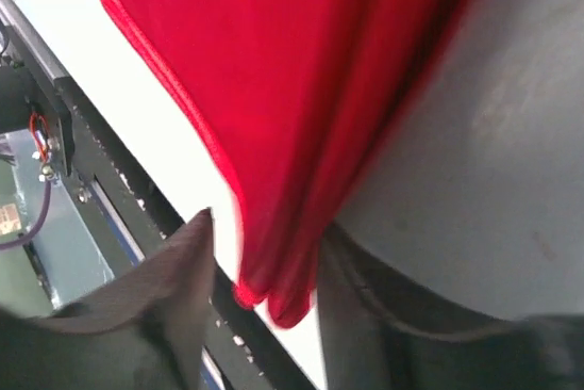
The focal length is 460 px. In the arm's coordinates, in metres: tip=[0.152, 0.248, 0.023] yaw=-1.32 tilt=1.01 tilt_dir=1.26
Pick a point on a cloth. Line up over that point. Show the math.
Cloth: pixel (285, 11)
Where the gripper would land: (263, 218)
Error right in the image ~ -0.004 m
Error up in the image ~ 0.063 m
Image right, in the arm's axes = (cos(yaw), sin(yaw)) = (cos(-1.32), sin(-1.32)) = (0.248, -0.969)
Image up, in the arm's axes = (-sin(yaw), cos(yaw)) = (0.969, 0.248)
Move = error right * image right + error up * image up = -0.004 * (0.248, -0.969) + 0.063 * (0.969, 0.248) = (0.060, 0.019) m
Target = tip + move = (0.152, 0.248) + (0.060, 0.019) = (0.212, 0.267) m
Length of the move = sqrt(0.060**2 + 0.019**2) = 0.063 m
Already lined up (within 0.02 m)? 0.063 >= 0.02, so no
